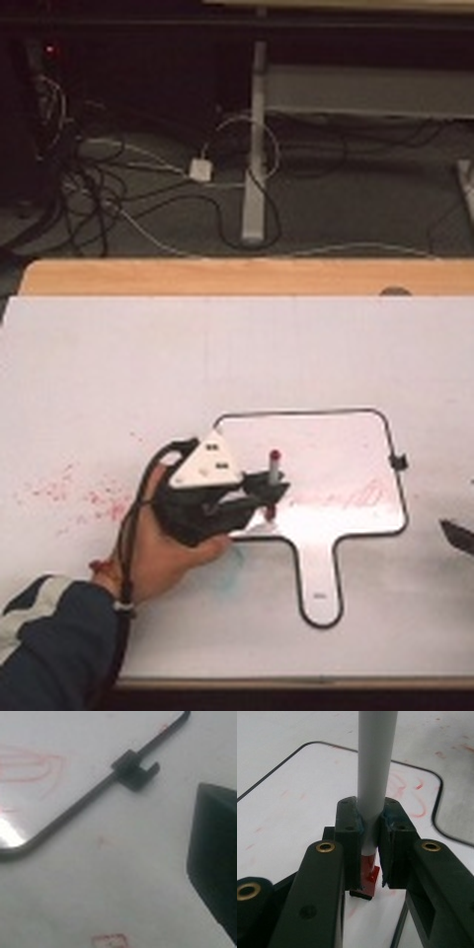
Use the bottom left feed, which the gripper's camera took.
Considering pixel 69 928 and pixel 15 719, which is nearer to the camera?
pixel 69 928

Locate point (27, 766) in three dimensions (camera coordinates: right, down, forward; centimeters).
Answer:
(-4.3, -3.0, 20.4)

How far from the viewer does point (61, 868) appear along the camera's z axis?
18.2 centimetres

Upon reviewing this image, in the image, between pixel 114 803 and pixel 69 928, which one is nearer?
pixel 69 928

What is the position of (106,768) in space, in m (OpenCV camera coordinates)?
(-0.007, -0.030, 0.216)

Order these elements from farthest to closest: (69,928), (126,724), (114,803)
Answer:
1. (126,724)
2. (114,803)
3. (69,928)

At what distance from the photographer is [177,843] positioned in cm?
20.5

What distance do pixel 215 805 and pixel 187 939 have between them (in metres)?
0.094

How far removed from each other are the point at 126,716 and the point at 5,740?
0.070 meters

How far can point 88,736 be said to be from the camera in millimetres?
226

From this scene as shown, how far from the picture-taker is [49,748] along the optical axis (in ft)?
0.705

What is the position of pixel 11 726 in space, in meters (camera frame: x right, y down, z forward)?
(-0.055, -0.053, 0.218)

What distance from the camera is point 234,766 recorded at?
0.803 feet

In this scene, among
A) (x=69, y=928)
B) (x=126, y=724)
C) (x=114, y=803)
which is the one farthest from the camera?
(x=126, y=724)

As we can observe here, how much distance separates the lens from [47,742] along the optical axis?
0.712 feet

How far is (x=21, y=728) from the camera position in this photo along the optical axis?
218 mm

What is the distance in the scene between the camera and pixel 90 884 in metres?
0.181

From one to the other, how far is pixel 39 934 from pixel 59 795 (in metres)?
0.065

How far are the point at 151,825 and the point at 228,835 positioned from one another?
11.3 cm

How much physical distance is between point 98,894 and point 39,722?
99 millimetres

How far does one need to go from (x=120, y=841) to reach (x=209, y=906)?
0.320 feet

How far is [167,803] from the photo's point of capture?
0.218 m
